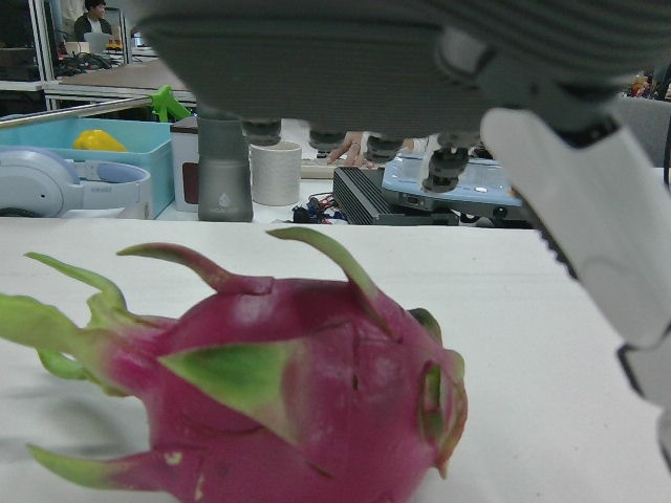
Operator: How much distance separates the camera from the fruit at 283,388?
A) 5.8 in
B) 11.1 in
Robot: A) 5.8 in
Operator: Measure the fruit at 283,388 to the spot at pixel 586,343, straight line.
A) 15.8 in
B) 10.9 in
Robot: B) 10.9 in
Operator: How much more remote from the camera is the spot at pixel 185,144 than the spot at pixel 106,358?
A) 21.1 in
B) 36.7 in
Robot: A) 21.1 in
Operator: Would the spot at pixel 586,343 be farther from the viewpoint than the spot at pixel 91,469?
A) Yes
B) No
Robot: A) Yes
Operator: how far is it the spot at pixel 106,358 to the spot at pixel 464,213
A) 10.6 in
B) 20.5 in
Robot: B) 20.5 in
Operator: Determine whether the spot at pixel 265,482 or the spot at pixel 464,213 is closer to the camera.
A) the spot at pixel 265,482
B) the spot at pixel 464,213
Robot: A) the spot at pixel 265,482
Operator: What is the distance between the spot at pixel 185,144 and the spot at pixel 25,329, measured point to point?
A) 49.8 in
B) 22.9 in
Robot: B) 22.9 in
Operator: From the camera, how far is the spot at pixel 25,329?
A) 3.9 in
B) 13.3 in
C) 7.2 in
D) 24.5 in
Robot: C) 7.2 in
